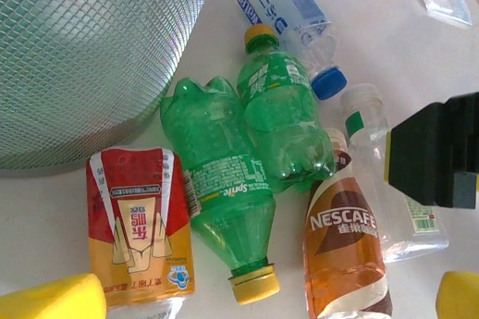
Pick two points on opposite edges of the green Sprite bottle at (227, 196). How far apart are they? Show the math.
Actual span: about 16.0 cm
Edge pixels: (188, 78), (261, 298)
Span in pixels = sqrt((261 - 188)^2 + (298 - 78)^2) = 232 px
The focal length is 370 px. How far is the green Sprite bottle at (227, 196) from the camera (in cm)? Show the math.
Distance from the camera = focal length * actual span / span in pixels = 370 * 16.0 / 232 = 25.5 cm
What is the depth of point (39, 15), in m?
0.126
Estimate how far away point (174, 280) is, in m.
0.199
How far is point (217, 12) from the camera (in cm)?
37.8
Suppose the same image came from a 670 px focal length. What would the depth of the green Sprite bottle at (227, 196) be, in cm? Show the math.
Distance from the camera = focal length * actual span / span in pixels = 670 * 16.0 / 232 = 46.2 cm
